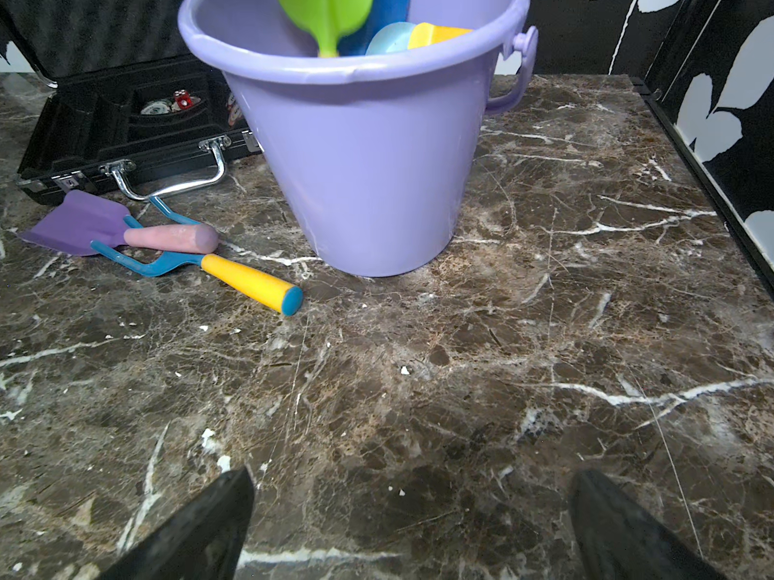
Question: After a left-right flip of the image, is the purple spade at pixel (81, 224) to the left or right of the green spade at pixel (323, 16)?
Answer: Right

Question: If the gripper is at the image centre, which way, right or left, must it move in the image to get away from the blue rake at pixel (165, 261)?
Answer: Right

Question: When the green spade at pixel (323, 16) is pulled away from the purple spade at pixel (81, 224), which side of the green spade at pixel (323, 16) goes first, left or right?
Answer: Right

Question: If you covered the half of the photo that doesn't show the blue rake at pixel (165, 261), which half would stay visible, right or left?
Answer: Left

